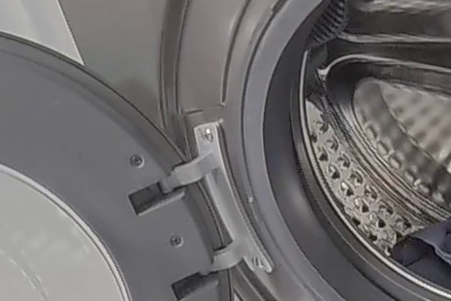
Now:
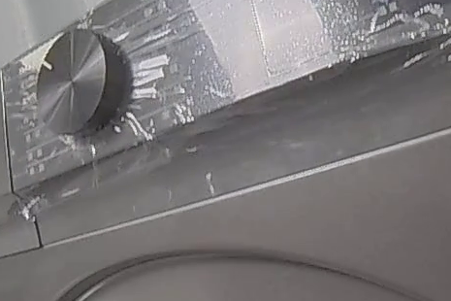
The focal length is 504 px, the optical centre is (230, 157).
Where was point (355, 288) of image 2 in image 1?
out of view
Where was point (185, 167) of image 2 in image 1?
out of view
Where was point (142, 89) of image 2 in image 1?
out of view
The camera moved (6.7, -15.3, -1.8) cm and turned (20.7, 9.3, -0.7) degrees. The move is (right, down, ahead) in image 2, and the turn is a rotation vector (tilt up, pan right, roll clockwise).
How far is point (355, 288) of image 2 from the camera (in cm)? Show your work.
Same point in image 1: out of view, so can't triangulate
Depth ≈ 23.2 cm
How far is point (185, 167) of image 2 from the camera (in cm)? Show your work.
Same point in image 1: out of view, so can't triangulate
Depth ≈ 25.6 cm
